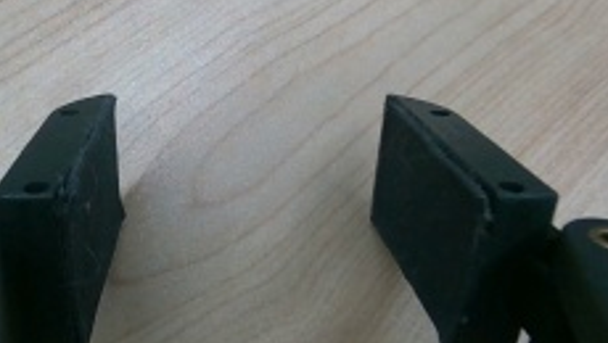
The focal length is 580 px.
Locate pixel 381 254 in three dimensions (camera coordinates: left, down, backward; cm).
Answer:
(-1.4, 1.5, -10.8)

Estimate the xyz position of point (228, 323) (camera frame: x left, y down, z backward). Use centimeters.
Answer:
(1.3, 2.6, -9.8)

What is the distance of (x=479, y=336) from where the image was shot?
0.080 m

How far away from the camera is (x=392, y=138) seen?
0.314 ft

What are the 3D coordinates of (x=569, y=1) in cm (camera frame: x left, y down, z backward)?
(-6.0, -4.0, -14.2)

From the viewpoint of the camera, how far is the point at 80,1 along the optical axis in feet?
0.400

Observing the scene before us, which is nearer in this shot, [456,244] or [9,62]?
[456,244]

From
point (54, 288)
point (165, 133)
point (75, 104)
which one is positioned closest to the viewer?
point (54, 288)

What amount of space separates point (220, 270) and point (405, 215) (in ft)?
0.111

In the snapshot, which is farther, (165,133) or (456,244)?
(165,133)

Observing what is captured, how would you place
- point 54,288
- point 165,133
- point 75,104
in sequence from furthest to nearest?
point 165,133
point 75,104
point 54,288

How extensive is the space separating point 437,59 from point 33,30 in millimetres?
88

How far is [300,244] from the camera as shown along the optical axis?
0.350 feet

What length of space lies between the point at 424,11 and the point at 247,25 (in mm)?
41

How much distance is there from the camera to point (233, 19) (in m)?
0.126

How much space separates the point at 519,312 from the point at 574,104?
6.7 cm

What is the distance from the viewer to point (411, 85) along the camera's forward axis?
0.412 ft

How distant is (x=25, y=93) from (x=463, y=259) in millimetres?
88

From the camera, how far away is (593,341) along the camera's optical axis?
62 mm

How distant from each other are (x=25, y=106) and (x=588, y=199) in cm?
11.3

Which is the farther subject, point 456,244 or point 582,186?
point 582,186

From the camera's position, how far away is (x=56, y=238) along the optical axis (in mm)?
66

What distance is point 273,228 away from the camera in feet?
0.351
